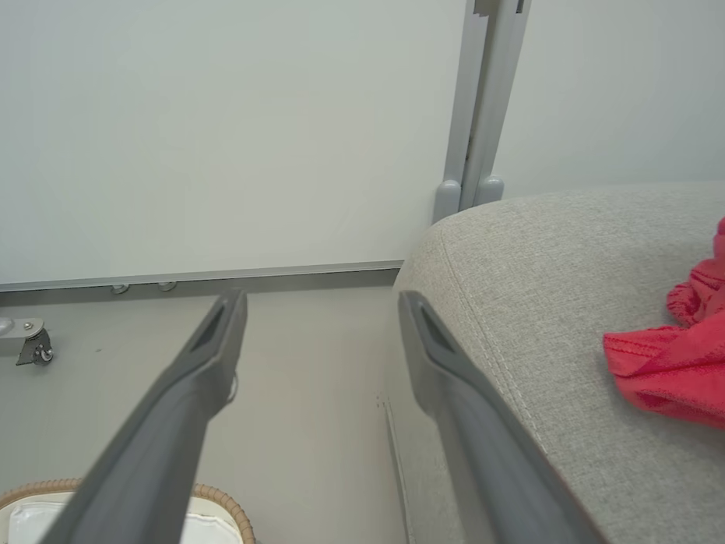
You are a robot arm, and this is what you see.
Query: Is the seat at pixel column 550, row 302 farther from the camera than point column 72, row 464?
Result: No
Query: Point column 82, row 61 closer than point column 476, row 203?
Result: Yes
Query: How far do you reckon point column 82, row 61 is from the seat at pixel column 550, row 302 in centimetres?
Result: 67.0 cm
